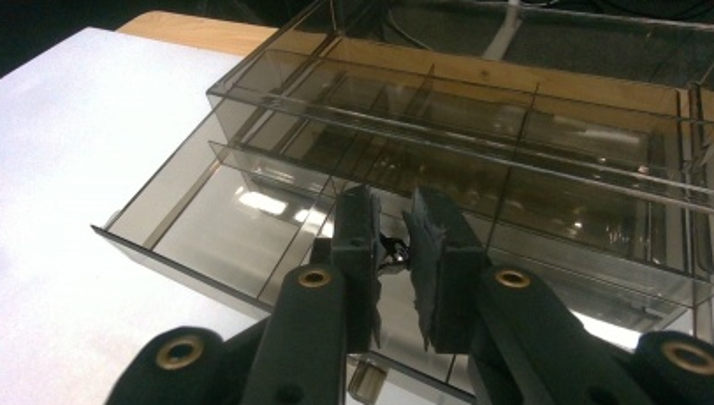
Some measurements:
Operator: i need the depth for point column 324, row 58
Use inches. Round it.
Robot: 11 in
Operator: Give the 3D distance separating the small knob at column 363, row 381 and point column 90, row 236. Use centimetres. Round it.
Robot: 25 cm
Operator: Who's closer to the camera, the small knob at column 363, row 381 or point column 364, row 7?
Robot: the small knob at column 363, row 381
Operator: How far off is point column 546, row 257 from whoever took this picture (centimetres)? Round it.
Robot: 17 cm
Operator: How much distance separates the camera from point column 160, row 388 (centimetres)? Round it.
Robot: 5 cm
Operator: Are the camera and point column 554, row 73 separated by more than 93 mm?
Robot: yes
